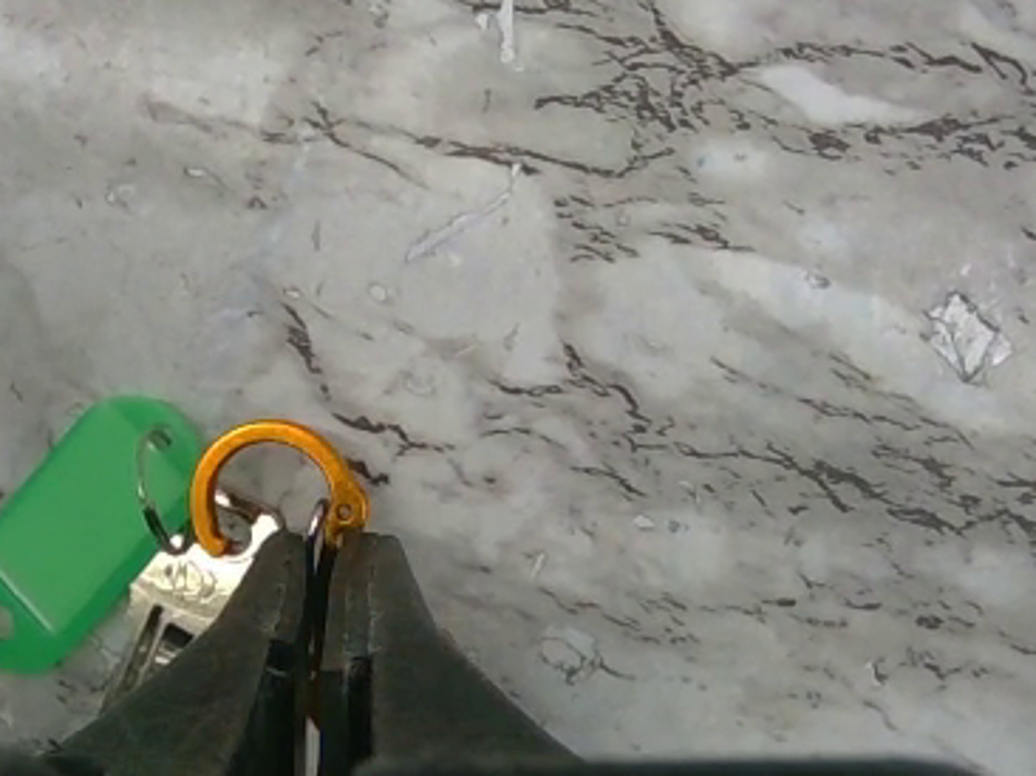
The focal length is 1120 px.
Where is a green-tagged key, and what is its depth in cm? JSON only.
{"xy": [66, 542], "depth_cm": 16.4}
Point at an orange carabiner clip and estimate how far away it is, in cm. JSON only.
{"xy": [349, 511], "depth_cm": 15.9}
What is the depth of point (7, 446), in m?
0.166
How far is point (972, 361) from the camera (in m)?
0.148
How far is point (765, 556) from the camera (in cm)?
15.4
